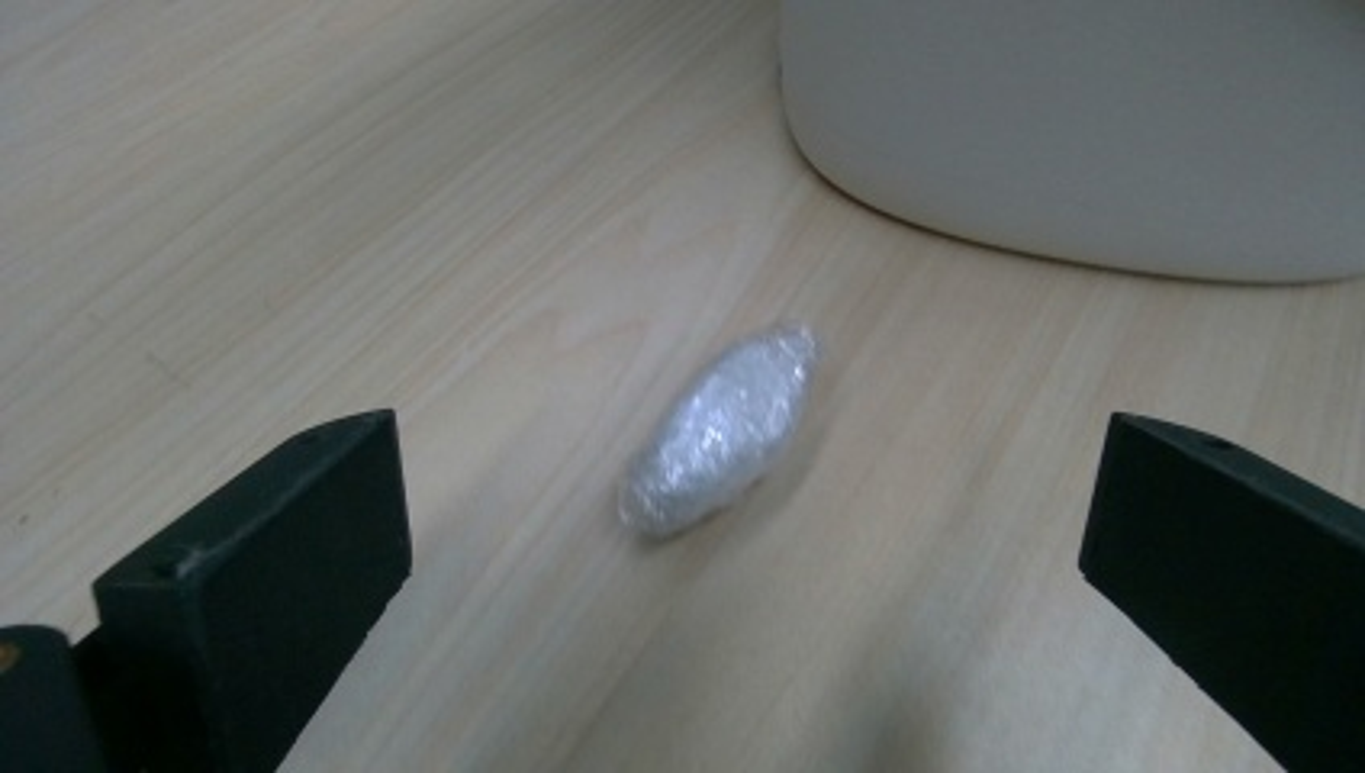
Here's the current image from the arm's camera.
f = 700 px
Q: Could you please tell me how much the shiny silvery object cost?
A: I can't tell its price from a photo.
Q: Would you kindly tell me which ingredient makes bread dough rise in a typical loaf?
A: Yeast.
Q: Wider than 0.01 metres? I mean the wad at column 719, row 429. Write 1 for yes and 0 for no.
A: 1
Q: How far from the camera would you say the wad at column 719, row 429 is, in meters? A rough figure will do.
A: 0.14 metres from the camera.
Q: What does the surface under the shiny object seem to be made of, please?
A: It seems to be made of light-coloured wood or a wood-look laminate.
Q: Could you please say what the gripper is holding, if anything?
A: Nothing; its jaws are open.
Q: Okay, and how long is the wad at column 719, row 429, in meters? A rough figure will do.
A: I'd guess 0.06 metres.
